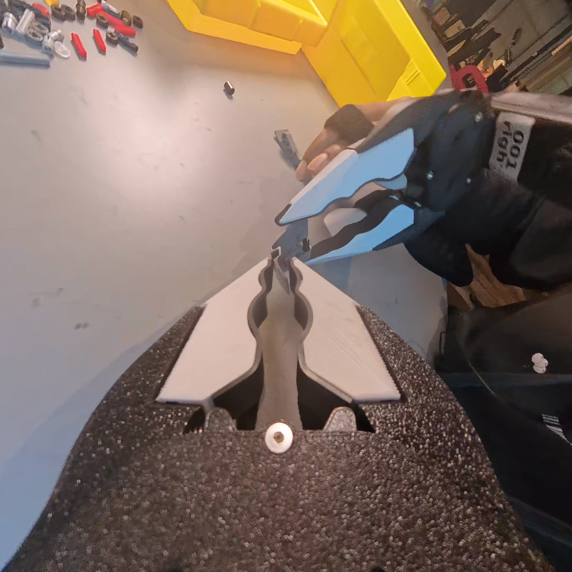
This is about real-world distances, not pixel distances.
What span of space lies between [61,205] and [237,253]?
0.331ft

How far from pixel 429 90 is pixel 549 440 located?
541mm

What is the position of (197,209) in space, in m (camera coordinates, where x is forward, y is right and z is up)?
(0.175, -0.064, 0.055)

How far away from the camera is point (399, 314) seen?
269 mm

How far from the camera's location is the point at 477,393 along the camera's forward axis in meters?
0.22

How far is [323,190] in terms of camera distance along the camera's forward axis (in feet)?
0.51

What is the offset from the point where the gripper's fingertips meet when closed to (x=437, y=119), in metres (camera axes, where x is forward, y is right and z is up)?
(0.000, 0.097, 0.092)

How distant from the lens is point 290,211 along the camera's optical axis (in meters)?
0.16

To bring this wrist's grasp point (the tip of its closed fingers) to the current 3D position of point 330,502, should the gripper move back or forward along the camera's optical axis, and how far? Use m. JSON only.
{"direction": "back", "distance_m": 0.110}

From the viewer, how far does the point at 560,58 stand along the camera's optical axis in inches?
148.43

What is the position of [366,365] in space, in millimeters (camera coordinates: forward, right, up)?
(73, 25, -24)

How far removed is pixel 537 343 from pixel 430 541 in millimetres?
274

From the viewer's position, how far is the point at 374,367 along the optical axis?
0.237ft

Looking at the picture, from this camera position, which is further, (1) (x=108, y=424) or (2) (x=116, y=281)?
(2) (x=116, y=281)

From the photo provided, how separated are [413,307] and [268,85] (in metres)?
0.32

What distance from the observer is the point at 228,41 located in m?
0.27

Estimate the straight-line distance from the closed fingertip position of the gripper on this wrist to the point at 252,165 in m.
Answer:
0.12

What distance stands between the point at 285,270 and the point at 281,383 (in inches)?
3.09

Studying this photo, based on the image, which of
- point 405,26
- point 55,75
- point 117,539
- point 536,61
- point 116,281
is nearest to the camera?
point 117,539

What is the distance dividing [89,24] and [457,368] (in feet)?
1.44

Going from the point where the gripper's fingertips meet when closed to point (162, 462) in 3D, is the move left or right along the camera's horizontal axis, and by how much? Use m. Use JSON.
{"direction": "left", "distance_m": 0.025}

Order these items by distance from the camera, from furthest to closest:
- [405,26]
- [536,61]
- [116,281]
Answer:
[536,61] > [405,26] > [116,281]

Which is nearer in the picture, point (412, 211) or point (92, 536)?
point (92, 536)

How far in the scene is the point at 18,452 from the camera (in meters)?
0.09

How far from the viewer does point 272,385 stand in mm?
159

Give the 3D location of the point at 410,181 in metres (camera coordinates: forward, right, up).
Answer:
(0.187, 0.097, 0.082)
